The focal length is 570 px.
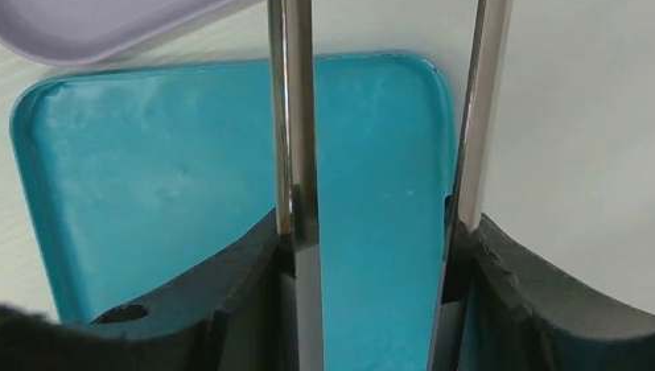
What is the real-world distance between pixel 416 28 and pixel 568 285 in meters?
0.179

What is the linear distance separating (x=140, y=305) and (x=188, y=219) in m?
0.192

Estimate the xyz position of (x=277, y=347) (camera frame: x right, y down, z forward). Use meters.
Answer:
(-0.008, 0.027, 0.100)

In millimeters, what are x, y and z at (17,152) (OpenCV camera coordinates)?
(-127, -14, 248)

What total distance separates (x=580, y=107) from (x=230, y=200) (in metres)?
0.170

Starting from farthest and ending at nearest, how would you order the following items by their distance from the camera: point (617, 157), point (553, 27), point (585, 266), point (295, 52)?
point (585, 266) → point (617, 157) → point (553, 27) → point (295, 52)

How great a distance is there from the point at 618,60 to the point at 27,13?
10.12 inches

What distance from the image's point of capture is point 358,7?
0.239 meters

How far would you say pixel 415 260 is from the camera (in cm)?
28.5

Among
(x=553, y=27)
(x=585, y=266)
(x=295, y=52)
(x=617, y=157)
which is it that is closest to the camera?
(x=295, y=52)

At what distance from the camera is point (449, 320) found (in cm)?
10.9

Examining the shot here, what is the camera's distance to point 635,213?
28.3 cm

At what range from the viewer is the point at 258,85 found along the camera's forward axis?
249 mm

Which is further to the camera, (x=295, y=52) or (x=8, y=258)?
(x=8, y=258)

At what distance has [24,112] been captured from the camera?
247mm

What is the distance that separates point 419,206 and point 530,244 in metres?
0.065

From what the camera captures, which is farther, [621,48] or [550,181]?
[550,181]

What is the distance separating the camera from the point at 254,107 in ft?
0.828

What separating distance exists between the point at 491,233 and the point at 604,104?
186 millimetres

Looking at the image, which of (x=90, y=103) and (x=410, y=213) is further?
(x=410, y=213)

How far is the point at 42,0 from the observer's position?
9.17 inches

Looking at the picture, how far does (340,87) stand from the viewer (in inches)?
9.85

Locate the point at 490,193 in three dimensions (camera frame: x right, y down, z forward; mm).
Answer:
(81, 4, 276)
